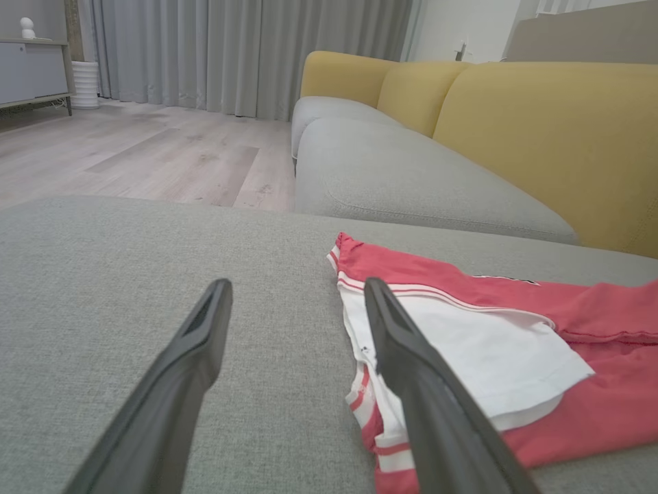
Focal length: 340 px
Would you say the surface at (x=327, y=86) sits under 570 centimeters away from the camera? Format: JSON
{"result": true}
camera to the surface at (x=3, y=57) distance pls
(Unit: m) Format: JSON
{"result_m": 1.610}
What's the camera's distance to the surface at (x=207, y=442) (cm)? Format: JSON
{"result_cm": 15.9}
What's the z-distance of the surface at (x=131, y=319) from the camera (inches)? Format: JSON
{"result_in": 8.6}
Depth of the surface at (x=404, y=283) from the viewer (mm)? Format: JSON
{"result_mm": 282}
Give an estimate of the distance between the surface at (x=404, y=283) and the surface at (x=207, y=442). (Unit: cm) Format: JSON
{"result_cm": 18.7}
